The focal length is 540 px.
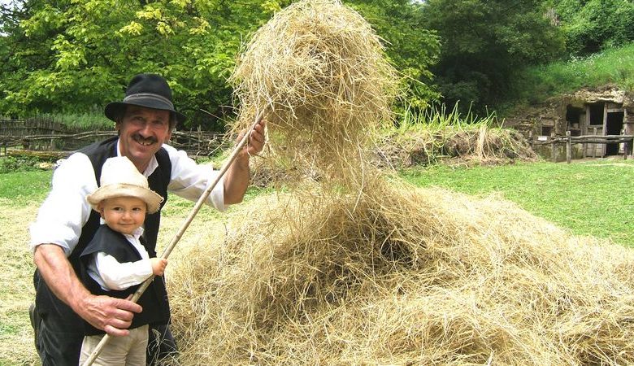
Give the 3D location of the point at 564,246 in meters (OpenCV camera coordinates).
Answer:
(1.65, 0.43, 3.60)

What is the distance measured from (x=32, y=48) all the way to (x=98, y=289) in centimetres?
1848

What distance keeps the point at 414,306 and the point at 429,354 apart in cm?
27

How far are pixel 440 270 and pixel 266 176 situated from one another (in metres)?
4.73

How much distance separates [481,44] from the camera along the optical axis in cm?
2227

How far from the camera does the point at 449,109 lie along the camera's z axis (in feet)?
76.4

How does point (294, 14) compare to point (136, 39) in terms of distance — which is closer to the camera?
point (294, 14)

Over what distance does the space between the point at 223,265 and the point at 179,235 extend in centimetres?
152

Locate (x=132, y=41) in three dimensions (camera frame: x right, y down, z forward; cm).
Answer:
(-512, -393, 1501)

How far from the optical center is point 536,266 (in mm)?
3244

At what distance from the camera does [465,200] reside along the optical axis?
13.6 ft

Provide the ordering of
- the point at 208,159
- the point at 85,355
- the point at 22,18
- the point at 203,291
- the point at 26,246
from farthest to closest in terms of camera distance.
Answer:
1. the point at 22,18
2. the point at 208,159
3. the point at 26,246
4. the point at 203,291
5. the point at 85,355

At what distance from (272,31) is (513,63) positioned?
23894 millimetres

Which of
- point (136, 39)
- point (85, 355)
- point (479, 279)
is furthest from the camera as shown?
point (136, 39)

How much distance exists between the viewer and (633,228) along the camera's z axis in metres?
5.02

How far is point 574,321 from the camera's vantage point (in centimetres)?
279

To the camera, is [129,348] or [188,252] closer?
[129,348]

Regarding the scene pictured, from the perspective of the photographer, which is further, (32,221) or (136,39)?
(136,39)

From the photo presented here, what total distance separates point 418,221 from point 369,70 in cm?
100

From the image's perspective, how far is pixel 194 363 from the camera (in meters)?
2.95

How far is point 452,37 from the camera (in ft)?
75.2

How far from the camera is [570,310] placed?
2.90 meters

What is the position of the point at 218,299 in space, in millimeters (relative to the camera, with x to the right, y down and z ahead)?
(-616, 728, 3363)
